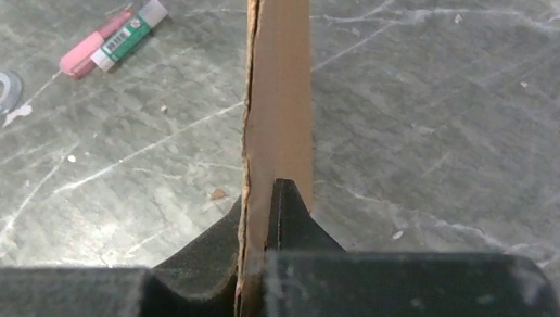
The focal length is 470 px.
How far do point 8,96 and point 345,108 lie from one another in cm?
32.5

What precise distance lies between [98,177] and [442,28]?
322 mm

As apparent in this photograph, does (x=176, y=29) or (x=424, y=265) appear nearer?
(x=424, y=265)

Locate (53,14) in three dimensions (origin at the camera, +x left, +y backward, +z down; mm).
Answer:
(235, -485, -149)

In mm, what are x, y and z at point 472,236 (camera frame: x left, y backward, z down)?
(-138, -336, 55)

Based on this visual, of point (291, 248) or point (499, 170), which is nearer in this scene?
point (291, 248)

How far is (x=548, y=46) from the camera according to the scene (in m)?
0.361

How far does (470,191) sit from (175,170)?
236 millimetres

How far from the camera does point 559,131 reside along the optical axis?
1.121 ft

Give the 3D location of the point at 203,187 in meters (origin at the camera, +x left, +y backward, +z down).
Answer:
(0.063, -0.392, 0.023)

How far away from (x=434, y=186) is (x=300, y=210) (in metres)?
0.264

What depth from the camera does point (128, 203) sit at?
1.324 ft

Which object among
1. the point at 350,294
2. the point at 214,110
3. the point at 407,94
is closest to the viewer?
the point at 350,294

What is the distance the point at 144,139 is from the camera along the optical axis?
0.418 metres

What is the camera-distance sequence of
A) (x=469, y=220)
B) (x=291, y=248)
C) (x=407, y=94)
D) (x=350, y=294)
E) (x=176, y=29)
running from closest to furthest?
1. (x=350, y=294)
2. (x=291, y=248)
3. (x=469, y=220)
4. (x=407, y=94)
5. (x=176, y=29)

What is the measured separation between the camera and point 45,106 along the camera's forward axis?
452mm

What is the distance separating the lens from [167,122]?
0.418 m

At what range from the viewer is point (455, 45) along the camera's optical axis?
0.378 m

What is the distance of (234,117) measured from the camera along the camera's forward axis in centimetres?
40.5

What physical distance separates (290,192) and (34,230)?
14.41 inches

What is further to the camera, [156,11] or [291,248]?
[156,11]

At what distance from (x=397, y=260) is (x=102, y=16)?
0.496m

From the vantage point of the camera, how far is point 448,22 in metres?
0.385
